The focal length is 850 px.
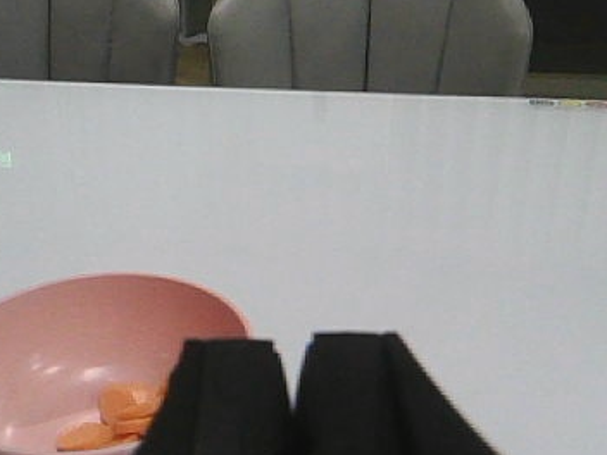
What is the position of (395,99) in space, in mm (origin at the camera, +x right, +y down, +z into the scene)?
(99, -137, 904)

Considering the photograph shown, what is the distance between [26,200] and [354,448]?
0.59 meters

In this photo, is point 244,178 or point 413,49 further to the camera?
point 413,49

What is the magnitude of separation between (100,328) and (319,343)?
33.2 centimetres

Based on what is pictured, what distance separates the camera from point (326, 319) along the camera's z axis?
50.6cm

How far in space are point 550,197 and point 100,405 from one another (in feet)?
1.36

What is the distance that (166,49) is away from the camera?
1.28 meters

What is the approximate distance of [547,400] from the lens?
0.45 m

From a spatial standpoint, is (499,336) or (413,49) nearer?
(499,336)

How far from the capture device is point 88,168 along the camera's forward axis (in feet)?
2.31

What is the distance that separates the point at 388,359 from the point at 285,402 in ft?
0.05

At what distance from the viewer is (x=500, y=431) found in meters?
0.42

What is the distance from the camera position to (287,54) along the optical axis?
4.327 feet

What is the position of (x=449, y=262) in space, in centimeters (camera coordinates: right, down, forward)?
(9.7, 2.3, 57.4)

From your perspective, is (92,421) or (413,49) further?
(413,49)

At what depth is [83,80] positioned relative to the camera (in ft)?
4.60

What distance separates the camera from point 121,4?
1331 mm
